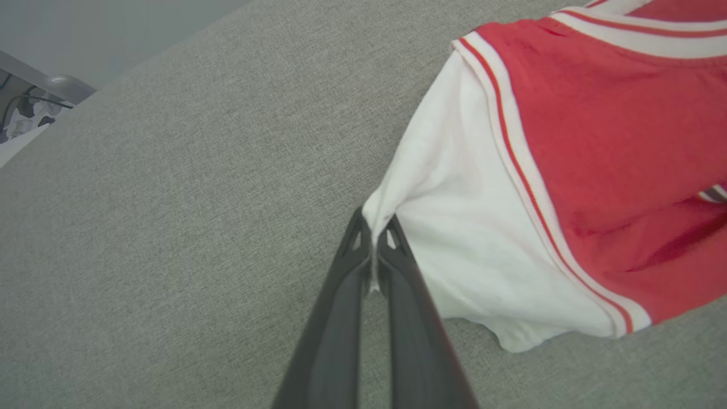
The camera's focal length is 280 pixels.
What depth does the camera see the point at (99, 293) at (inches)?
approx. 6.7 in
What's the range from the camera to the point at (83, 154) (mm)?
approx. 202 mm
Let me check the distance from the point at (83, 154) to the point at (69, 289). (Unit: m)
approx. 0.099 m
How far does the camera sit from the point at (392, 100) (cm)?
approx. 17.3 cm
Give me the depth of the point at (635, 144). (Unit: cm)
approx. 13.6 cm
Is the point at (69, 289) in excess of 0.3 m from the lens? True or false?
false
